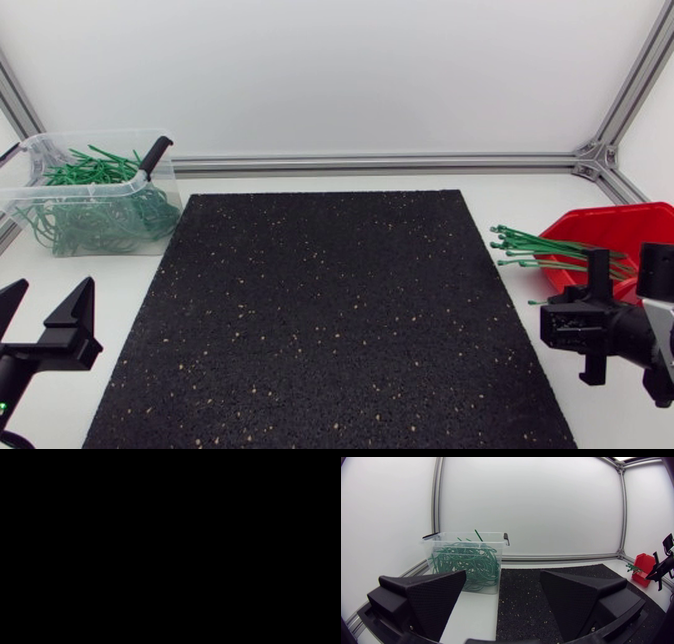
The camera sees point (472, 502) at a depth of five hundred eighty-seven millimetres.
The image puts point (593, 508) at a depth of five hundred seventy-three millimetres.
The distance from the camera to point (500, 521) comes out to six hundred nine millimetres.
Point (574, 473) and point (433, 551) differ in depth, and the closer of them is point (433, 551).
